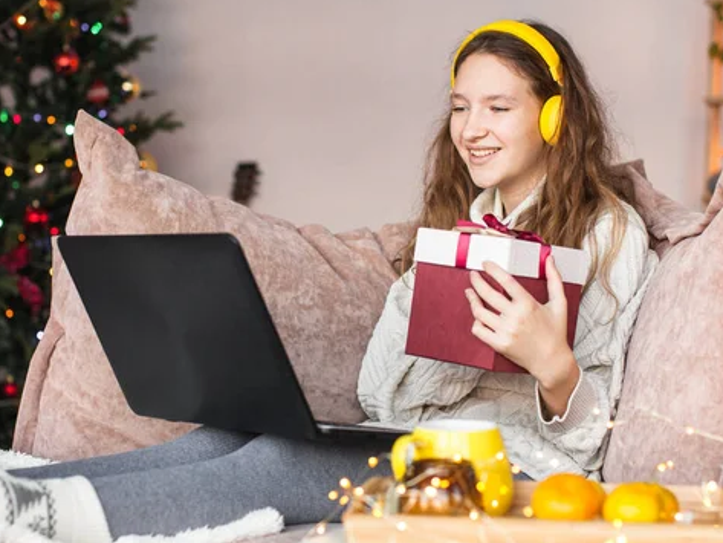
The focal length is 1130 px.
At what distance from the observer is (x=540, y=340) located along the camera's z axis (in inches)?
55.1

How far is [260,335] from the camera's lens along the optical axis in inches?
48.0

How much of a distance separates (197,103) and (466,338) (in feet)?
10.7

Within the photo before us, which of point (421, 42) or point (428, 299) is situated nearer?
point (428, 299)

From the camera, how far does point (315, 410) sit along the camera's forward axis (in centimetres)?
182

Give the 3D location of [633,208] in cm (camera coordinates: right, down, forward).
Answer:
(43, -10, 181)

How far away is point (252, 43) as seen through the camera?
444cm

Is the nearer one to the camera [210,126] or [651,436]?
[651,436]

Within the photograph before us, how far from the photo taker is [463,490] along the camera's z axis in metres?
0.98

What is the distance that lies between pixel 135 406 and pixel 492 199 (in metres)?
0.70

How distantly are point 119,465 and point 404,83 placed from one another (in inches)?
115

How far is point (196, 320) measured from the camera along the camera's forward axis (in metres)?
1.30

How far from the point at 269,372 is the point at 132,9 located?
3.58 metres

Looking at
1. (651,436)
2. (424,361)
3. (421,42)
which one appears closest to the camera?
(651,436)

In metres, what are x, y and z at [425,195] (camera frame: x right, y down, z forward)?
(0.12, -0.14, 2.06)

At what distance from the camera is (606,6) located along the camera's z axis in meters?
3.96

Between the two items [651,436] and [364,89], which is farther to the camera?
[364,89]

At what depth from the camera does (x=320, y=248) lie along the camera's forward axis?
2010 millimetres

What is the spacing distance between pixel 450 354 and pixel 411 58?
9.55 feet

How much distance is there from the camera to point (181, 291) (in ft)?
4.22

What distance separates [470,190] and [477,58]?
0.30 m

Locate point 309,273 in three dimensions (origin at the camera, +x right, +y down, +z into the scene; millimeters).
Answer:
(-88, 3, 1911)

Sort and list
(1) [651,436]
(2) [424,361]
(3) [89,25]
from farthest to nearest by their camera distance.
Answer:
(3) [89,25] → (2) [424,361] → (1) [651,436]
